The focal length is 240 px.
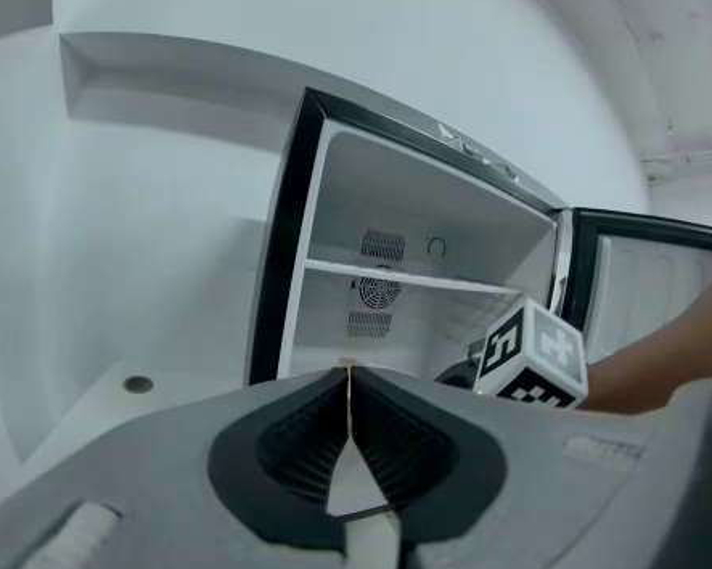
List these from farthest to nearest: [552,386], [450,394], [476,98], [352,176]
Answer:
[476,98], [352,176], [552,386], [450,394]

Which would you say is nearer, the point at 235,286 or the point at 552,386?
the point at 552,386

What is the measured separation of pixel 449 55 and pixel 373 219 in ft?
1.876

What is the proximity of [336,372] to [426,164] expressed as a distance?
19.9 cm

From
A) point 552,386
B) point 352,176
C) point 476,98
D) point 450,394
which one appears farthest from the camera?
point 476,98

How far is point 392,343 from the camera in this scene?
0.489 m

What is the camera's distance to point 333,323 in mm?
432

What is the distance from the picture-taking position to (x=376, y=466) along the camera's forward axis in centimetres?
9.7

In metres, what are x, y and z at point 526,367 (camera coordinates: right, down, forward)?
(0.111, 0.058, 0.140)

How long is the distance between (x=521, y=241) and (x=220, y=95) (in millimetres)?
733

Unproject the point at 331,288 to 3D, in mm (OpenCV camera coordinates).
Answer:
(-42, 7, 418)

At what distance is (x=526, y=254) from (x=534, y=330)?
0.261 metres

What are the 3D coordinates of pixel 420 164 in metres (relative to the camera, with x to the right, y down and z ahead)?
(0.063, -0.115, 0.212)

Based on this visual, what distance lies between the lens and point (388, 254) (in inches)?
17.56

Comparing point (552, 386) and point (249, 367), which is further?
point (249, 367)

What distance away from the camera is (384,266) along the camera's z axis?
445 mm

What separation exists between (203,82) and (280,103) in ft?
0.683

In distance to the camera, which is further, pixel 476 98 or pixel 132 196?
pixel 476 98

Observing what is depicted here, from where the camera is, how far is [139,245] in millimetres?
444

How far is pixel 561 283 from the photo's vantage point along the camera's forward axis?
30.8 centimetres

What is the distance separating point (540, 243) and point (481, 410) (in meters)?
0.377

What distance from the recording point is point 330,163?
23.2cm

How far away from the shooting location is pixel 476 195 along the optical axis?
0.262 m
